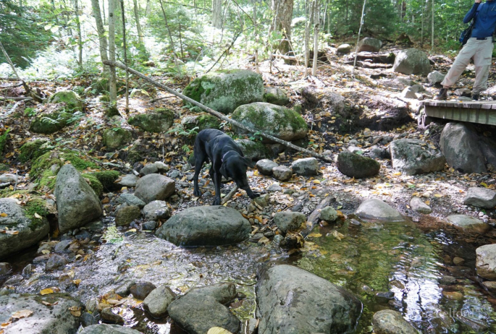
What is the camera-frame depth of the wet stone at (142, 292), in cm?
324.4
